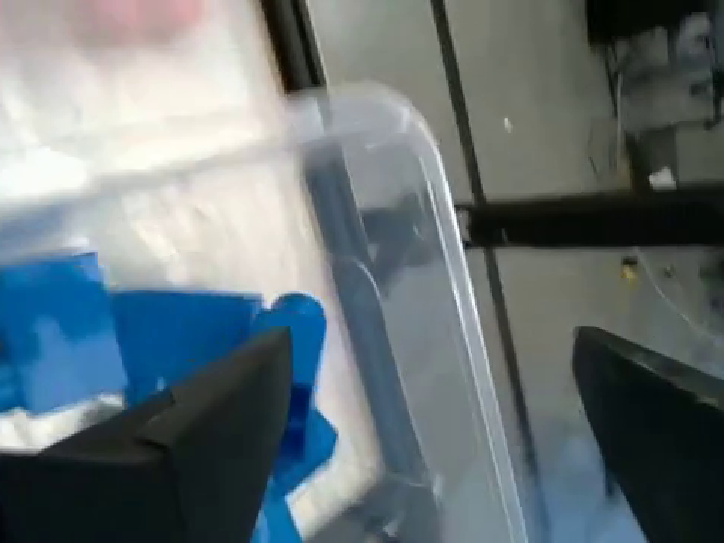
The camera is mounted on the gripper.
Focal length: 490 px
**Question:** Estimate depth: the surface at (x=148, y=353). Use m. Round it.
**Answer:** ~0.2 metres

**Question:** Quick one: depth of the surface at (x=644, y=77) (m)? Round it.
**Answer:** ~2.2 metres

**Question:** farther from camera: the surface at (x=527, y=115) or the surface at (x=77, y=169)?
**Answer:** the surface at (x=527, y=115)

